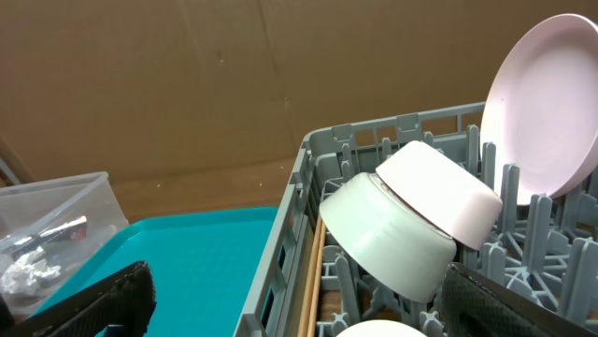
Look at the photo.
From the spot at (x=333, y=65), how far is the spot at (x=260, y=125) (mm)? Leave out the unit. 189
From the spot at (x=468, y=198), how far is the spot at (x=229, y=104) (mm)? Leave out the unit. 491
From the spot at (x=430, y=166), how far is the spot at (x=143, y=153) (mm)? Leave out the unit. 662
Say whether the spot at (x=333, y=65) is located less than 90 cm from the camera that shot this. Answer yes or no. yes
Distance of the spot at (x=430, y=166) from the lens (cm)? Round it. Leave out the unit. 26
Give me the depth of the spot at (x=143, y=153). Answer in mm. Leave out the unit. 717
